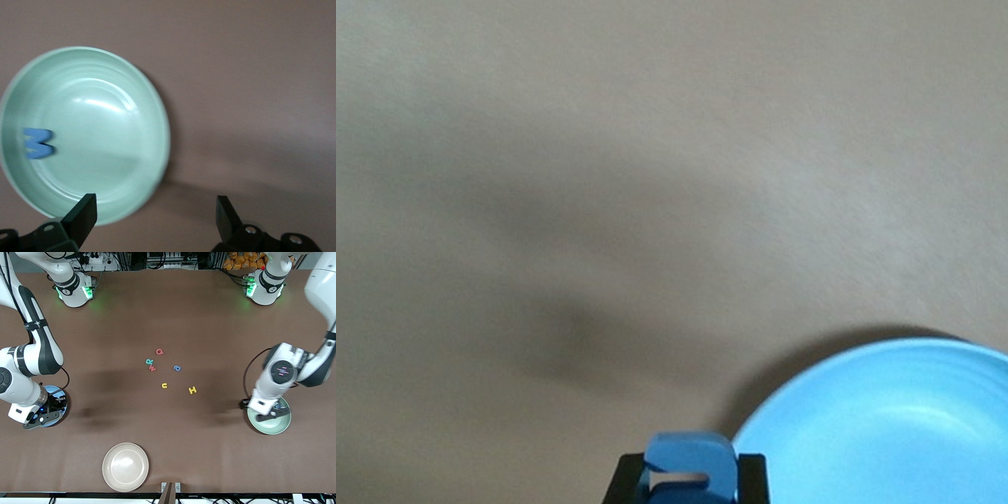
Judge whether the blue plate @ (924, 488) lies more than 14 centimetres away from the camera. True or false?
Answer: True.
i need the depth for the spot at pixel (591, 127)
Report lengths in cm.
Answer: 27.9
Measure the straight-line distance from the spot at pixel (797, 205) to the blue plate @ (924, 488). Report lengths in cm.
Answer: 15.3
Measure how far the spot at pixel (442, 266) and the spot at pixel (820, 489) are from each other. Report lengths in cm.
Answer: 21.0
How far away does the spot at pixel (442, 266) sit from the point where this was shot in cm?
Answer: 28.8
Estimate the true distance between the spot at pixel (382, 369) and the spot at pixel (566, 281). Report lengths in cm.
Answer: 9.9
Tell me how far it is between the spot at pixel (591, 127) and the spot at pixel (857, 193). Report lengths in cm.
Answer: 12.8
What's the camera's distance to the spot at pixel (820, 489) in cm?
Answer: 27.7
